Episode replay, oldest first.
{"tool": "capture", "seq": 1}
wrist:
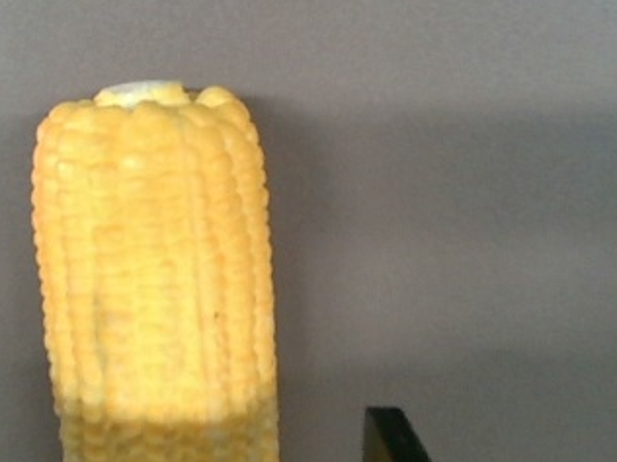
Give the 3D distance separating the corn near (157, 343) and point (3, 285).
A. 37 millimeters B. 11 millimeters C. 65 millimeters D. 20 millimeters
C. 65 millimeters
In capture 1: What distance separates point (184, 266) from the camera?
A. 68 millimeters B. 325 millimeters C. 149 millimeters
C. 149 millimeters
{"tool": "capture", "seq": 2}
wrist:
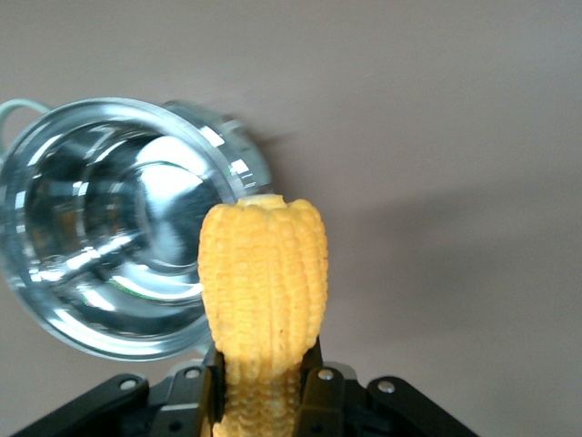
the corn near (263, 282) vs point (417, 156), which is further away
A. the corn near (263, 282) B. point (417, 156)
B. point (417, 156)
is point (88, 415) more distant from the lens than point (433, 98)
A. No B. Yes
A. No
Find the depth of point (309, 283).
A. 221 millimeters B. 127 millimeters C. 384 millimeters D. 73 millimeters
B. 127 millimeters
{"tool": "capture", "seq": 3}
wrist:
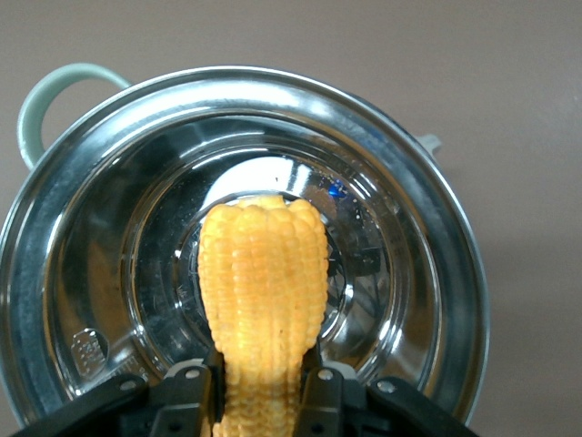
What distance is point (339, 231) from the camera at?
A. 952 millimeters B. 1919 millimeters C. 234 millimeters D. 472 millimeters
C. 234 millimeters
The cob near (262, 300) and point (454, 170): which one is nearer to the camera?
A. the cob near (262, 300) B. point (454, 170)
A. the cob near (262, 300)
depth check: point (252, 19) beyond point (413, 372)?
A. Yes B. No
A. Yes
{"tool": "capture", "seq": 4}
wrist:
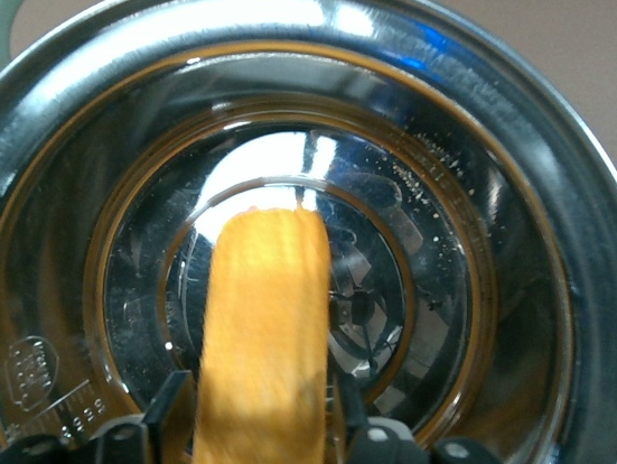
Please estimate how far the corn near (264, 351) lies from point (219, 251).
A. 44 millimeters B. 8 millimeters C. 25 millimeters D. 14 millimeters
A. 44 millimeters
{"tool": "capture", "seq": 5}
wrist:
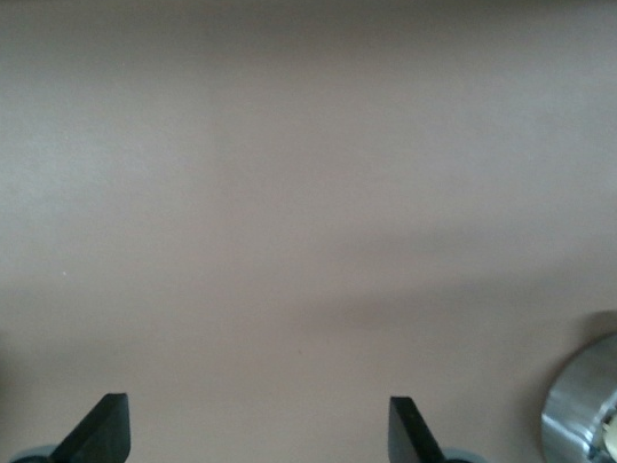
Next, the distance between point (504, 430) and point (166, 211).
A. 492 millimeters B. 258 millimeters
A. 492 millimeters
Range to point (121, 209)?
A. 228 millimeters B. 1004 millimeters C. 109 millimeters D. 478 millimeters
D. 478 millimeters
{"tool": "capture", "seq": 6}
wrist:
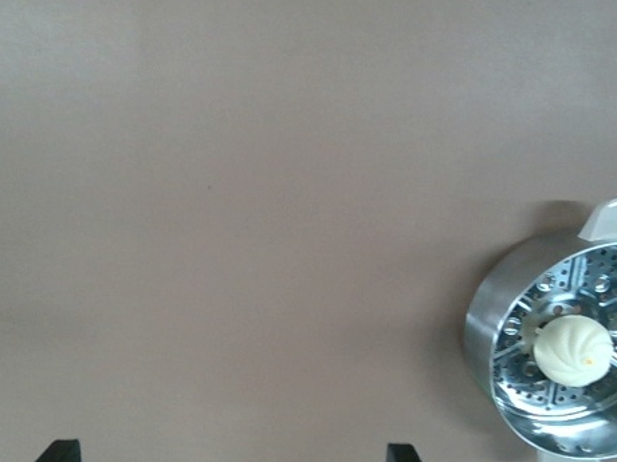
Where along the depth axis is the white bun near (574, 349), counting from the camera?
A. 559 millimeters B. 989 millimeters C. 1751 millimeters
A. 559 millimeters
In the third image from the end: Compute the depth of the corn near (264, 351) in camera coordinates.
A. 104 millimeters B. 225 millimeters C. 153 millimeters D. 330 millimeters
C. 153 millimeters
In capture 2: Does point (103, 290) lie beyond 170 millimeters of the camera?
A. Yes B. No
A. Yes
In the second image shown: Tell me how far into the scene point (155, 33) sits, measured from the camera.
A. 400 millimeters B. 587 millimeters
A. 400 millimeters
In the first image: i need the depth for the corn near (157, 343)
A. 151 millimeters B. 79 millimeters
A. 151 millimeters
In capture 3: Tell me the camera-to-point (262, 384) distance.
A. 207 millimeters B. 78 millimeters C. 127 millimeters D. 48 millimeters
C. 127 millimeters
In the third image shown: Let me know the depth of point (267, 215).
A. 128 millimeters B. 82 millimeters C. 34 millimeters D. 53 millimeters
A. 128 millimeters
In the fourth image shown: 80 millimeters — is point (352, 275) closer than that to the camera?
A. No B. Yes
A. No
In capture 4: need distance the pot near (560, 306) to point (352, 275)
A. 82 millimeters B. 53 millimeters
A. 82 millimeters
